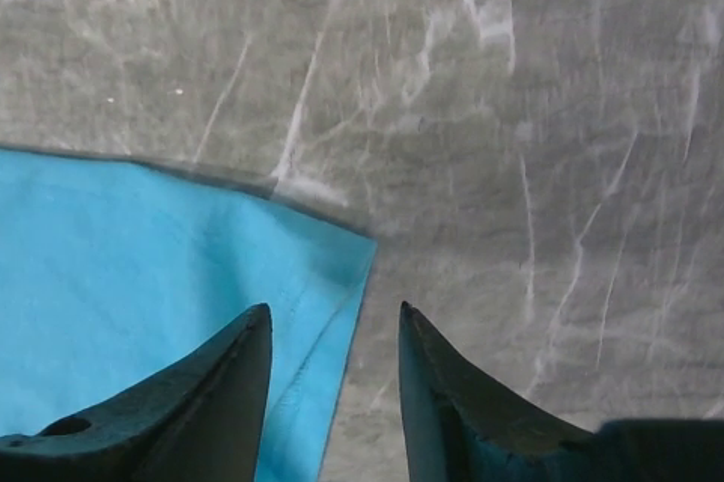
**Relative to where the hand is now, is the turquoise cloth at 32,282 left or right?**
The side of the gripper that the turquoise cloth is on is the left.

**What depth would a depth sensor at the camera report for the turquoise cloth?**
Relative to the camera, the turquoise cloth sits at a depth of 7 in.

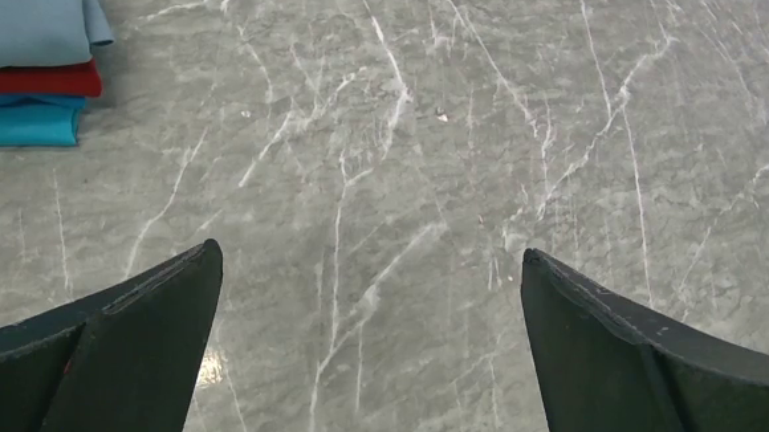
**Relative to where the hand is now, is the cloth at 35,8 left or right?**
The side of the gripper that the cloth at 35,8 is on is the left.

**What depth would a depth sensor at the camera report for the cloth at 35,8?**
Relative to the camera, the cloth at 35,8 sits at a depth of 12 in.

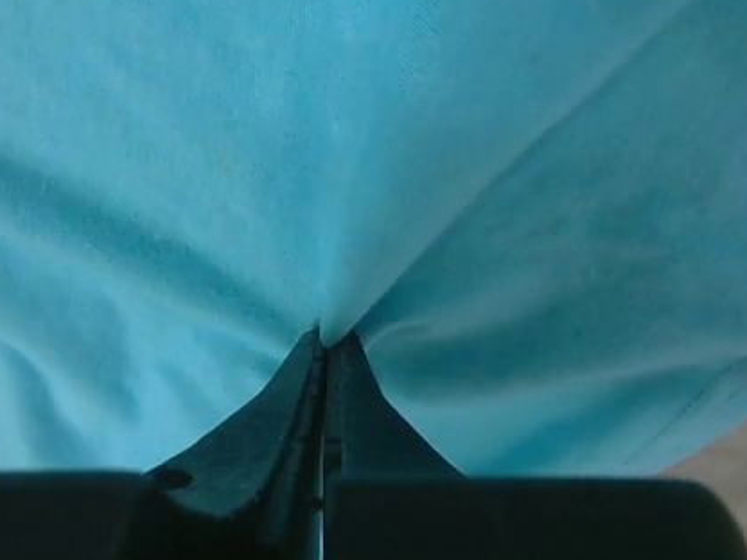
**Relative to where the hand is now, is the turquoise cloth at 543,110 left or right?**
The side of the gripper that the turquoise cloth is on is the right.

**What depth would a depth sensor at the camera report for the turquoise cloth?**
Relative to the camera, the turquoise cloth sits at a depth of 5 in.

